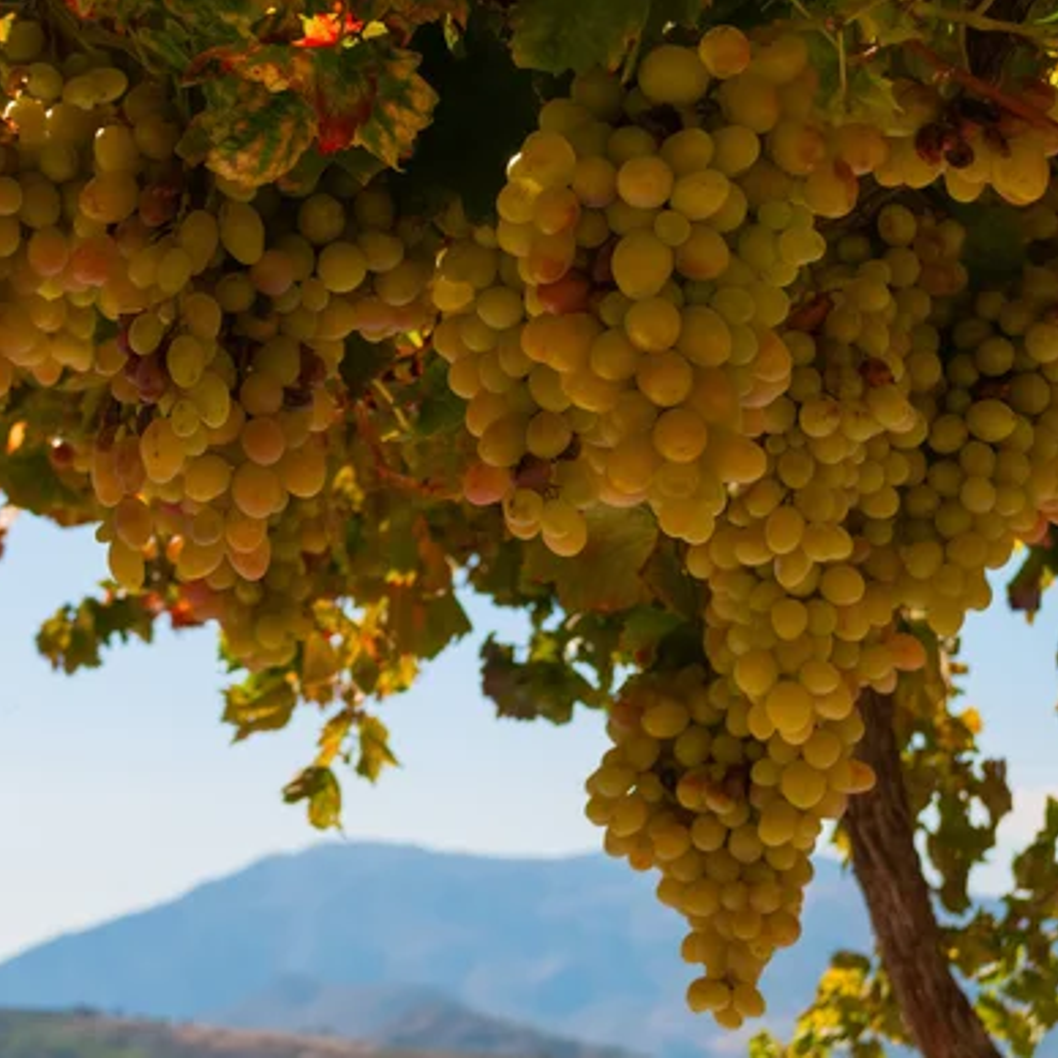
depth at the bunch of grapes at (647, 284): 99.2 cm
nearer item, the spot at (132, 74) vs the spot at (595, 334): the spot at (595, 334)
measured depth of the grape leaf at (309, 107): 107.1 cm
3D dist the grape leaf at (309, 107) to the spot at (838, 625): 41.8 cm
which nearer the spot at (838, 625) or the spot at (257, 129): the spot at (257, 129)
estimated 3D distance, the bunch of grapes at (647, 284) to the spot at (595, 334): 3.3 cm
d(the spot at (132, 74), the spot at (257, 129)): 14.4 cm
